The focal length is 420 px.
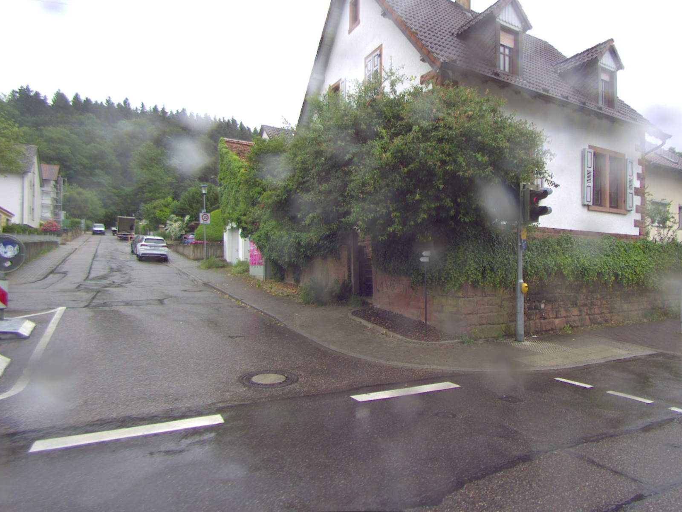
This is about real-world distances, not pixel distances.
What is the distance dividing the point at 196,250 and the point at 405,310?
857 inches

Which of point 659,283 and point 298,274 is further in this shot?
point 298,274

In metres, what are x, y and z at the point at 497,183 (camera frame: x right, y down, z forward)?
(2.95, -1.32, 7.78)

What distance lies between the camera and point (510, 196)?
808 centimetres

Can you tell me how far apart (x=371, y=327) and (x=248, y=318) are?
2.78m

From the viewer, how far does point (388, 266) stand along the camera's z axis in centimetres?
981

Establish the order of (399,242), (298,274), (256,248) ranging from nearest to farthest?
(399,242) < (298,274) < (256,248)

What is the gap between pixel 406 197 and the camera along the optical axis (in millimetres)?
7391

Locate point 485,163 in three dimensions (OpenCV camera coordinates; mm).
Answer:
(2564, -1581, 7339)

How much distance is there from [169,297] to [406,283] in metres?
6.74

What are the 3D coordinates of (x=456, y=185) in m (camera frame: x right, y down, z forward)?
(2.18, -1.27, 7.83)

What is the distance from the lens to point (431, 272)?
8.60m

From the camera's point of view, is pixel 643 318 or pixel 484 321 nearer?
pixel 484 321

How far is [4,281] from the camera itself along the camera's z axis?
310 inches

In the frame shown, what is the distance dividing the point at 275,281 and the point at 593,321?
10019 millimetres

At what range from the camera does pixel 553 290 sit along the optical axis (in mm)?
9478

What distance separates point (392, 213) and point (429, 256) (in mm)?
1508

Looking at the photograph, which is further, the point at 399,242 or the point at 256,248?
the point at 256,248

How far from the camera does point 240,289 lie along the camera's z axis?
1384 cm

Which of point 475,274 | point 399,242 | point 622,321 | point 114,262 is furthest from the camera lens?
point 622,321

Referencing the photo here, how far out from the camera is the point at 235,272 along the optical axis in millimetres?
18513

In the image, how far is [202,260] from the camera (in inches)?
930

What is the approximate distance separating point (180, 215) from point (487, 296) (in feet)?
145
